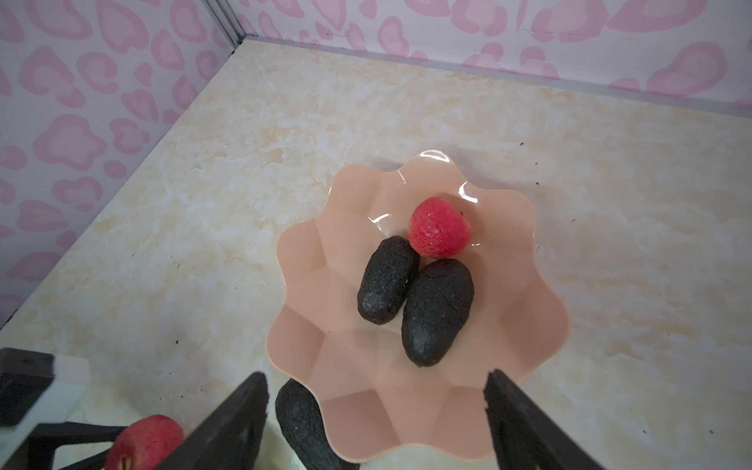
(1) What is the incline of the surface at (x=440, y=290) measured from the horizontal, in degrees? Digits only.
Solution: 6
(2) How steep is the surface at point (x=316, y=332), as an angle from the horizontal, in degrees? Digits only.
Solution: 46
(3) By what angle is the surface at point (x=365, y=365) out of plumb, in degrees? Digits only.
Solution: 61
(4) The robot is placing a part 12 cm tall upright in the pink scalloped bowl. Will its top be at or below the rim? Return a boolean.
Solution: false
